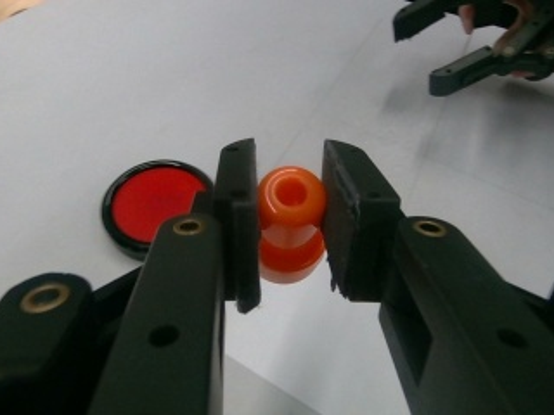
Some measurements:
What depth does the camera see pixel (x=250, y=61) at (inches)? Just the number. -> 13.3
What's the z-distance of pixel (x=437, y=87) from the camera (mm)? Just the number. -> 257
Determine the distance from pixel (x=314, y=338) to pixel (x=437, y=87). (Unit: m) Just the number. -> 0.184
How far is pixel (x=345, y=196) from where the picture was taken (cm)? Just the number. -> 9.1
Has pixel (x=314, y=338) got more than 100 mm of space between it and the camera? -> yep
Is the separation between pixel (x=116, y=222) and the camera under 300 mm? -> yep
